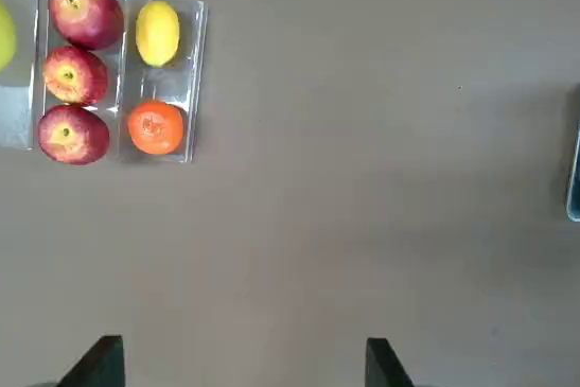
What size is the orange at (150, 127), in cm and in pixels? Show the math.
Actual size ~ 7.4 cm
Edge pixels: (128, 127), (183, 127)
Apparent size = 183 - 128 = 55 px
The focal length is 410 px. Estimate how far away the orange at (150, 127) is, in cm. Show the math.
Distance from the camera = focal length * actual size / apparent size = 410 * 7.4 / 55 = 55.2 cm
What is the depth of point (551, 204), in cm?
62.9
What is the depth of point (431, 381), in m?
0.689
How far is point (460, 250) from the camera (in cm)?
64.8
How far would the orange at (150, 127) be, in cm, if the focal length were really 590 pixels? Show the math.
Distance from the camera = focal length * actual size / apparent size = 590 * 7.4 / 55 = 79.4 cm
